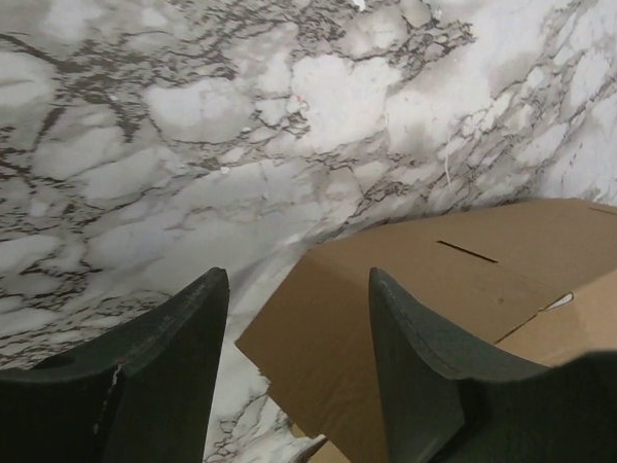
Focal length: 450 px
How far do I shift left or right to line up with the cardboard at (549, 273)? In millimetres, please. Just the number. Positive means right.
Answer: 103
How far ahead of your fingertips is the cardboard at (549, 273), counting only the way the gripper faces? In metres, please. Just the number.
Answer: 0.02
